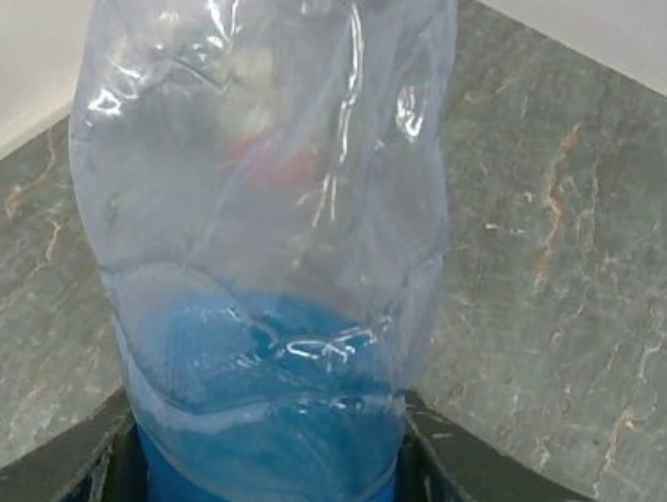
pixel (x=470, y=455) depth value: 9 cm
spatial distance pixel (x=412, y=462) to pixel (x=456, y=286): 46 cm
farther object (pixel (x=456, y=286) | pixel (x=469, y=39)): Pixel (x=469, y=39)
